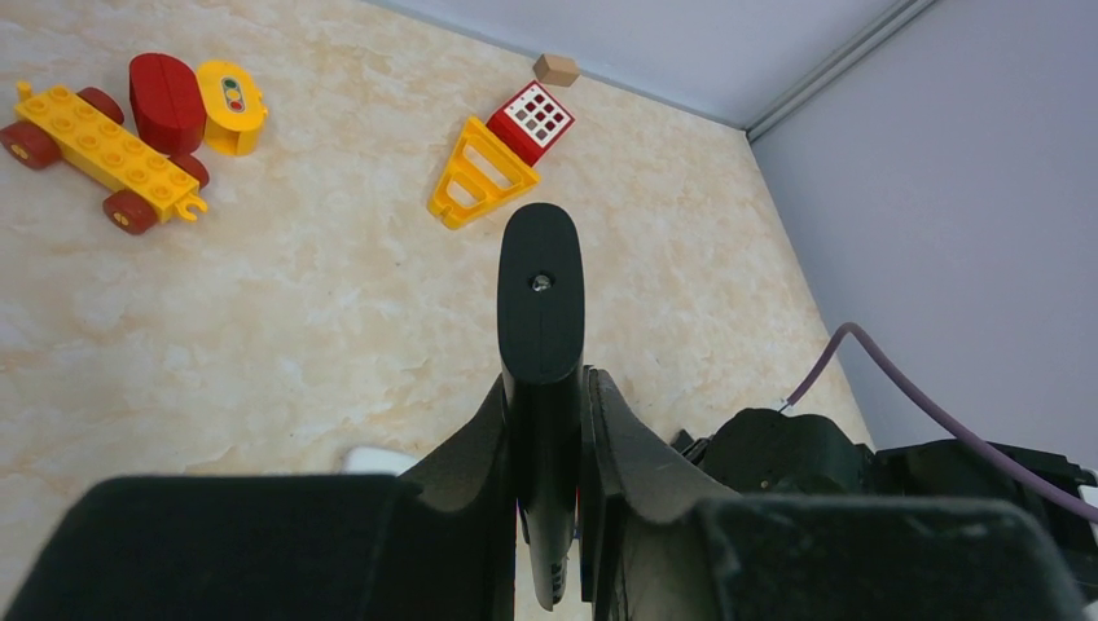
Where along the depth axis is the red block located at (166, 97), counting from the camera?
Maybe 38.0 cm.
